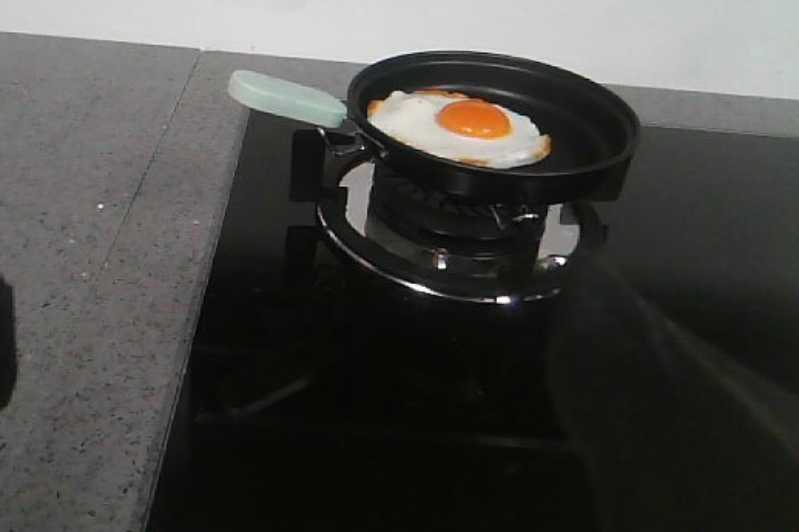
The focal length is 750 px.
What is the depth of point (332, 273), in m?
0.430
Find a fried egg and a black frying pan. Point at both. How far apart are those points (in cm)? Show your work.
Fried egg: at (460, 125), depth ≈ 44.6 cm
Black frying pan: at (586, 134), depth ≈ 46.4 cm
Offset in the image plane ≈ 8.1 cm
Depth offset = 46.4 − 44.6 = 1.8 cm
Distance = √(offset in the image plane² + depth offset²) = √(8.1² + 1.8²) = 8.3 cm
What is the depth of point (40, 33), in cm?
72.7
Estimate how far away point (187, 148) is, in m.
0.554
